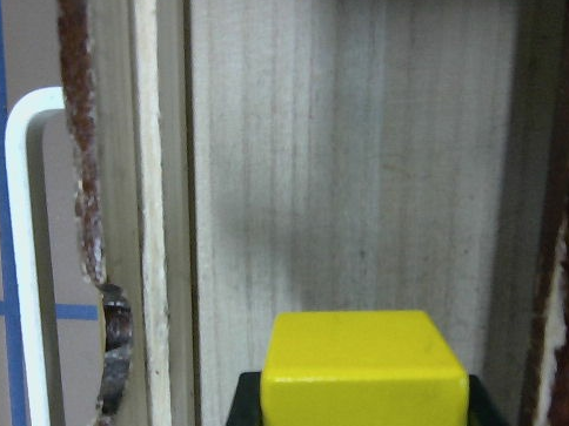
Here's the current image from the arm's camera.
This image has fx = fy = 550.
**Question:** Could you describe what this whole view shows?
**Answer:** A bright yellow block sits at the bottom of the view, in front of a pale greyish panel with worn, chipped edges around it. On the left, a white handle sticks out, with a grey surface and blue lines beyond it.

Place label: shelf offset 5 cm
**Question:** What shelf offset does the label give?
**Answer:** 5 cm

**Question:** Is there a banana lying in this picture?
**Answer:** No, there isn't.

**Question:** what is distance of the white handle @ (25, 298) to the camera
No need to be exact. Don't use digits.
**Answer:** twenty centimetres

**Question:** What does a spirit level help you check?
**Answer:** Whether a surface is level or upright

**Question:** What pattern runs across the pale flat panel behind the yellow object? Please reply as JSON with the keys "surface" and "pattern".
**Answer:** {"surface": "pale flat panel", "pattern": "faint vertical streaks"}

